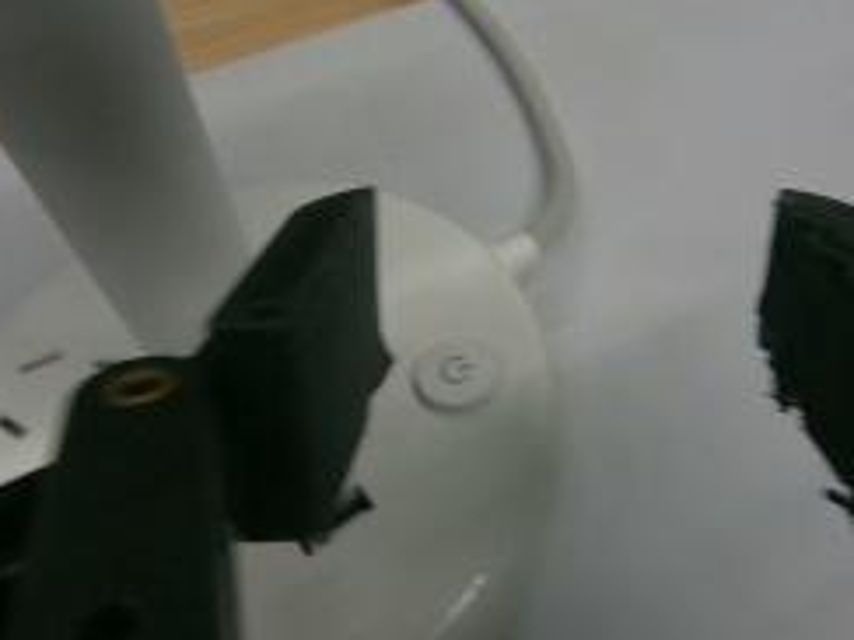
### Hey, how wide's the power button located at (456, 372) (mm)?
roughly 15 millimetres

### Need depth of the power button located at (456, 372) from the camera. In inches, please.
roughly 5.6 inches

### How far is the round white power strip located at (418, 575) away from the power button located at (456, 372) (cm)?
roughly 3.6 centimetres

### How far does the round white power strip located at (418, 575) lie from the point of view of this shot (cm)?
roughly 11.9 centimetres

